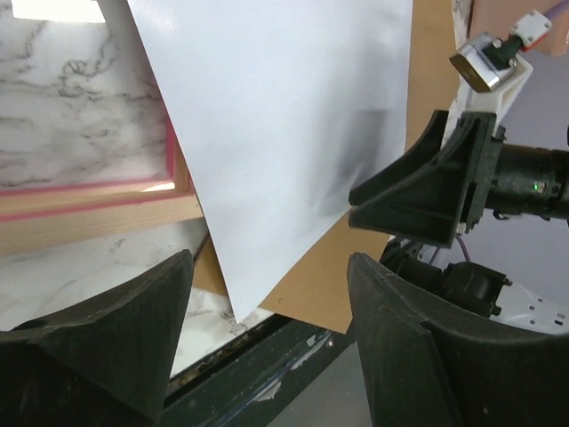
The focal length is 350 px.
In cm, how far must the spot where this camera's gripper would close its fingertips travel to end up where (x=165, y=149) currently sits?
9.2

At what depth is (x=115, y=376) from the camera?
8.1 centimetres

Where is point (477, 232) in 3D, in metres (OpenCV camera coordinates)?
(0.416, 0.032, 0.753)

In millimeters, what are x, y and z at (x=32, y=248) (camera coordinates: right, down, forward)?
(-102, 12, 138)

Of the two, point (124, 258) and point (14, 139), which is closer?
point (14, 139)

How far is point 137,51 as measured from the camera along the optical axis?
16.3 centimetres

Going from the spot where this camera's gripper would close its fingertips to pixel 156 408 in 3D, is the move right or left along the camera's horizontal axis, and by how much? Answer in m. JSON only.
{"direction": "left", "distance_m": 0.034}

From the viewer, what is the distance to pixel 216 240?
237 mm

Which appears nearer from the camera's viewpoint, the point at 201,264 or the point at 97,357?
the point at 97,357

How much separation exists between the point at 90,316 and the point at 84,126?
0.358 feet

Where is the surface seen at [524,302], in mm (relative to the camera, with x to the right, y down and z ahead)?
(300, 107, 434)

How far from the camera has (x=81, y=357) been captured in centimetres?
6.7

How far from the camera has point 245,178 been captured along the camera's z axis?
242 millimetres

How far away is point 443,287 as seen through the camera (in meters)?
0.484

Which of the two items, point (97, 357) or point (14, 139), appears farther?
point (14, 139)

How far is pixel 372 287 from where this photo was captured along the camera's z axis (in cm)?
10.9

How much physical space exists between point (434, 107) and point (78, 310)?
494mm

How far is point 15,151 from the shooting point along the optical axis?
14.0 cm

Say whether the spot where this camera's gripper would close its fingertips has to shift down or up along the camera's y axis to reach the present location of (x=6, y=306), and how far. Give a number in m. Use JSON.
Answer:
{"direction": "down", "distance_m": 0.021}

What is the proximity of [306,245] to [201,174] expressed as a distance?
142 millimetres

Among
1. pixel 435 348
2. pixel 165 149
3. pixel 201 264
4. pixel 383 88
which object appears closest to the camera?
pixel 435 348

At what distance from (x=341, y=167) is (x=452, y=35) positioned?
269 millimetres

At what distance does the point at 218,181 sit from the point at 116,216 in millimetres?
77

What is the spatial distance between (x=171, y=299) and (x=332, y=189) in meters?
0.235

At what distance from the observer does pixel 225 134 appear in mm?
218

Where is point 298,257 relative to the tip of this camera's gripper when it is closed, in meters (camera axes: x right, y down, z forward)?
(0.017, 0.018, 0.171)

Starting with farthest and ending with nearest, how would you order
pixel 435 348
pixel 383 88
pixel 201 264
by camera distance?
1. pixel 383 88
2. pixel 201 264
3. pixel 435 348
